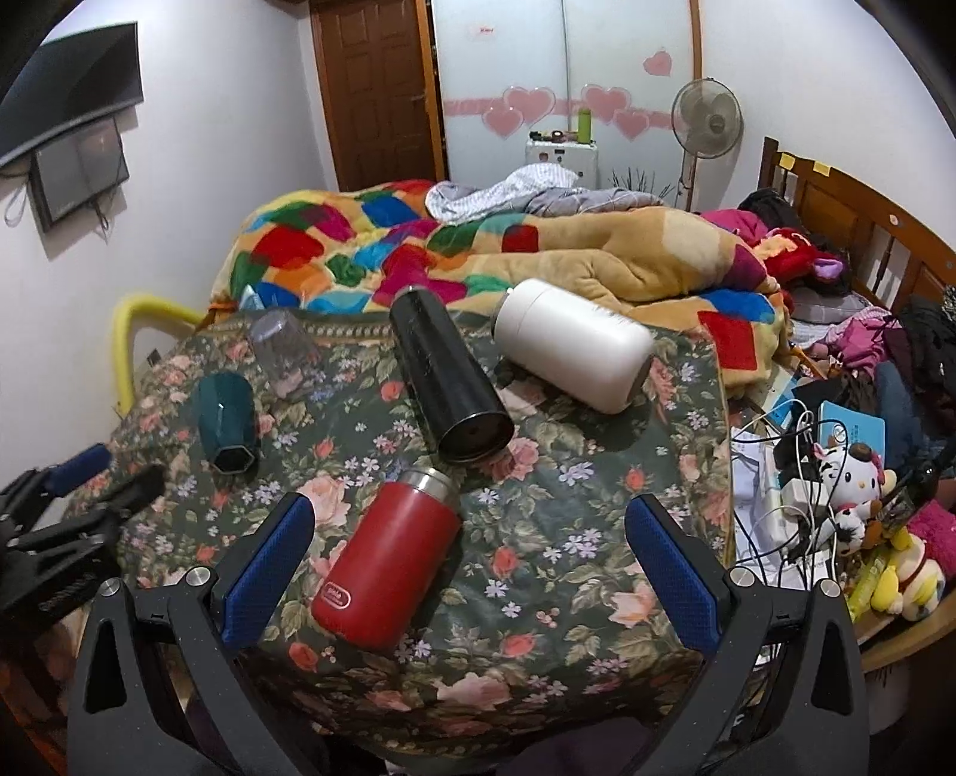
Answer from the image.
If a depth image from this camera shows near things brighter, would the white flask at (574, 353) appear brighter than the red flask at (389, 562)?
No.

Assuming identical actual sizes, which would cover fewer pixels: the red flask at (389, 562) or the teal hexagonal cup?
The teal hexagonal cup.

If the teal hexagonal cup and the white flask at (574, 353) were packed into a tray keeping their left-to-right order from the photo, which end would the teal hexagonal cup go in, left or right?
Left.

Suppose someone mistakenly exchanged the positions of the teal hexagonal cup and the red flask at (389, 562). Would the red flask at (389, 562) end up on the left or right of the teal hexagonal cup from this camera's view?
Left.

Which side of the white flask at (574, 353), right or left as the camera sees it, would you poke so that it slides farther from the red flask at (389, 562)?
Left.

